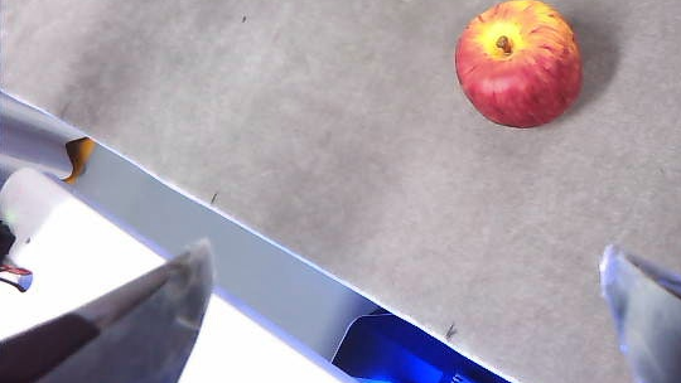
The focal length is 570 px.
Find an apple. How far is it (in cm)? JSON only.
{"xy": [518, 62], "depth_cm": 31.1}
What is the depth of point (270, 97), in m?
0.458
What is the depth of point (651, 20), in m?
0.354
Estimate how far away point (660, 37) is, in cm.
34.9
